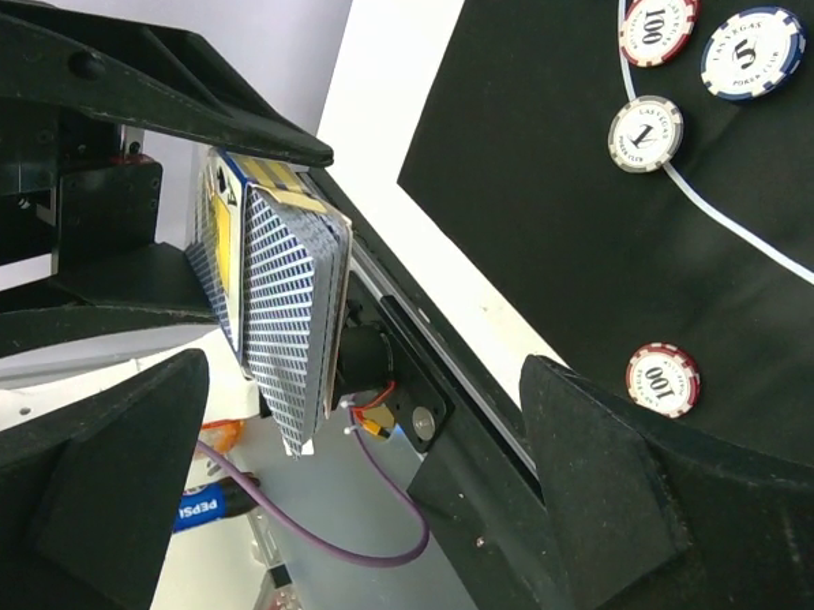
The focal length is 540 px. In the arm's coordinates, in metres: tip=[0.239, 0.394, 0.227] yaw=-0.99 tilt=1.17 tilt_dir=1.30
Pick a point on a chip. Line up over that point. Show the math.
Chip: at (664, 382)
Going straight down, the gripper lands at: (364, 363)
Offset right in the picture ≈ -0.030 m (measured in the arm's xy plane; from this camera angle, the point appears right of the landing spot)
Offset up in the picture ≈ -0.045 m
Picture right, in the arm's axes = (cos(yaw), sin(yaw)) = (cos(-0.99), sin(-0.99)) = (0.549, -0.836)
Picture up, in the arm's axes = (-sin(yaw), cos(yaw)) = (0.836, 0.549)
Move = offset right × picture right + offset up × picture up = -0.030 × (0.549, -0.836) + (-0.045) × (0.836, 0.549) = (-0.054, 0.000) m
Goal = tip + move = (0.239, 0.394) + (-0.054, 0.000) = (0.185, 0.394) m
Distance to move = √((-0.054)² + 0.000²) = 0.054 m
Already lined up (within 0.02 m)? 0.054 ≥ 0.02, so no
